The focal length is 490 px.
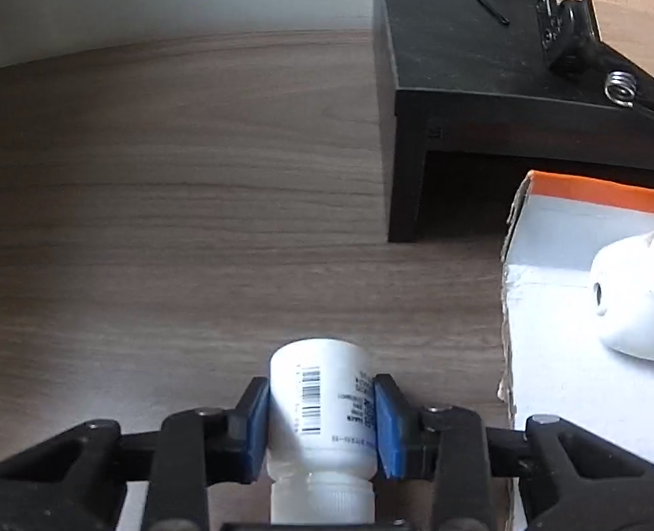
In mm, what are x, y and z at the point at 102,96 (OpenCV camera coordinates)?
(-149, -113, 293)

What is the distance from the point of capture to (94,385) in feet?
0.560

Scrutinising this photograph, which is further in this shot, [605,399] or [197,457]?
[605,399]

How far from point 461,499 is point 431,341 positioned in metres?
0.117

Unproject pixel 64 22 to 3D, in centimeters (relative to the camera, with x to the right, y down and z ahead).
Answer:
(-21.6, -20.1, 33.3)

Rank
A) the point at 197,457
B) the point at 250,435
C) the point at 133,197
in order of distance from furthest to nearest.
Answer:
1. the point at 133,197
2. the point at 250,435
3. the point at 197,457

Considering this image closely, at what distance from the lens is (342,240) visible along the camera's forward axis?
0.209 meters

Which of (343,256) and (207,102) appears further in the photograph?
(207,102)

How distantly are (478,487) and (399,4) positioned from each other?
191mm

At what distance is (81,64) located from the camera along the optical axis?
32.5cm

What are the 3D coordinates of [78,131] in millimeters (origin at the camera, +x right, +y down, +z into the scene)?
(-152, -82, 270)

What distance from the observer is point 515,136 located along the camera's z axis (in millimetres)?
174

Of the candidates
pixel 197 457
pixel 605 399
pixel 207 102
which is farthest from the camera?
pixel 207 102

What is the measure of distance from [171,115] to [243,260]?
12.2 cm

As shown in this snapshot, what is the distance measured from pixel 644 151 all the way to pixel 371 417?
18.5cm

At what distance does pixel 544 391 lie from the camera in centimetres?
16.1

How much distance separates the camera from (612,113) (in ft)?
0.463

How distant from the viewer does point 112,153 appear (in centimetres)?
25.3

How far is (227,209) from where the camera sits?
0.223 metres

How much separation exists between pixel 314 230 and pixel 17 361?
0.141 metres

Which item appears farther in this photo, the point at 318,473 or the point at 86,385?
the point at 86,385

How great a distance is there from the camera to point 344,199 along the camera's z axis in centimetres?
22.4

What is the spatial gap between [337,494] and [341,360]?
0.116 ft
